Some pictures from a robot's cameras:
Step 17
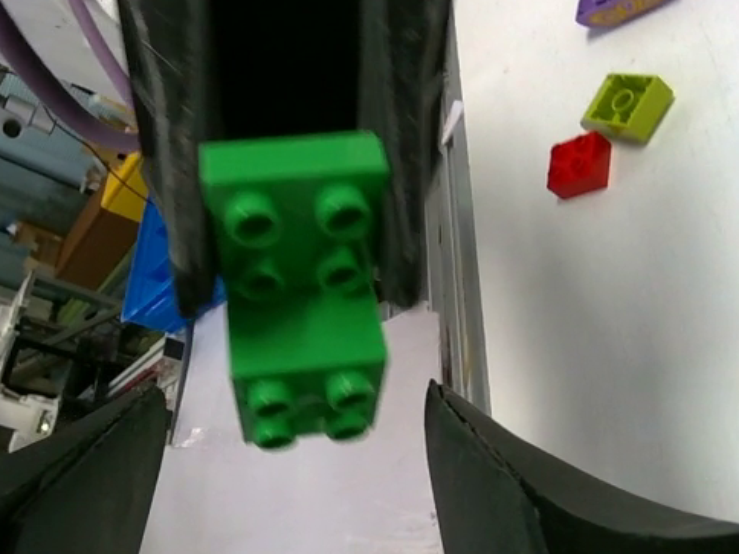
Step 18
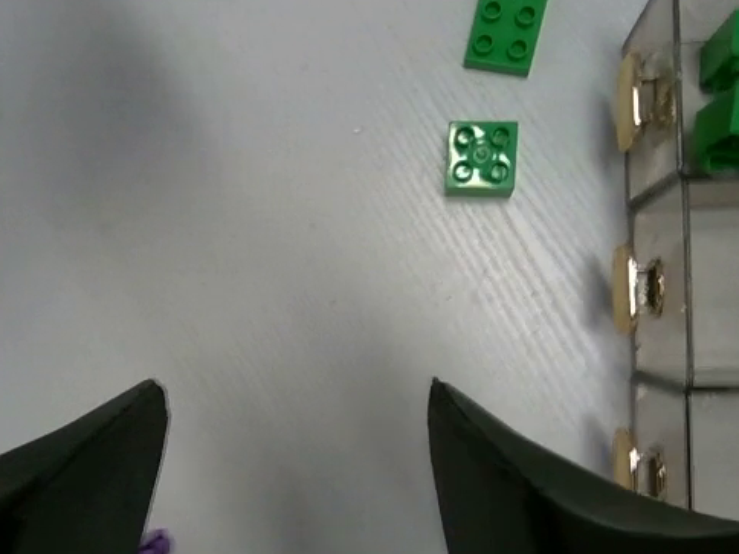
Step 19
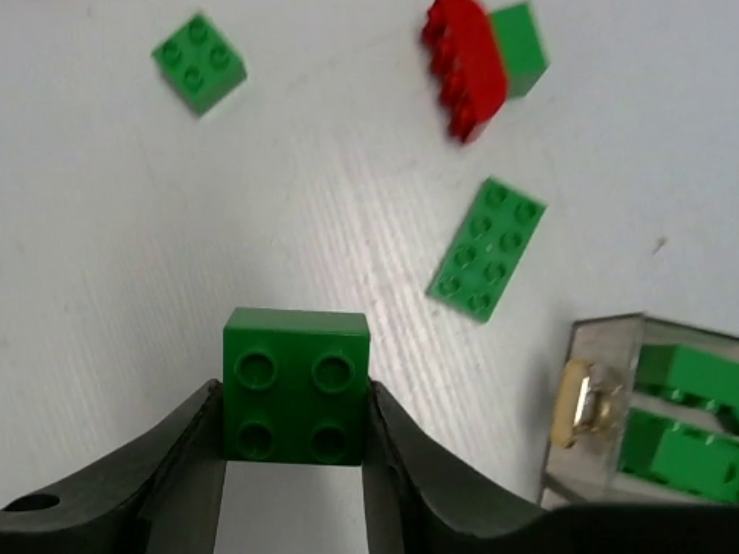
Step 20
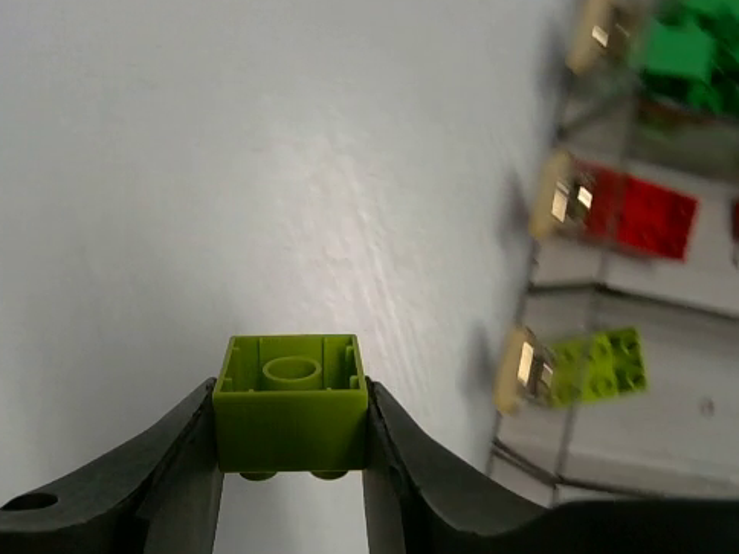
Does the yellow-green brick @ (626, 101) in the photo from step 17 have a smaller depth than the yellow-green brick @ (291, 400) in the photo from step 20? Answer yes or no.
no
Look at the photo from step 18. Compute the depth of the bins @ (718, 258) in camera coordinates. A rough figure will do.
27 cm
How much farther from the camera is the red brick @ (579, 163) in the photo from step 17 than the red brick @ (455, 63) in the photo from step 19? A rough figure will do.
10 cm
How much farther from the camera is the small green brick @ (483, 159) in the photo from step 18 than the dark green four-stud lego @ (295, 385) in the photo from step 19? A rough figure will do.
15 cm
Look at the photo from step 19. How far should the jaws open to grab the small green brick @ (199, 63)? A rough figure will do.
3 cm
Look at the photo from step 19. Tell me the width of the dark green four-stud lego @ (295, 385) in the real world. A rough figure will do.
3 cm
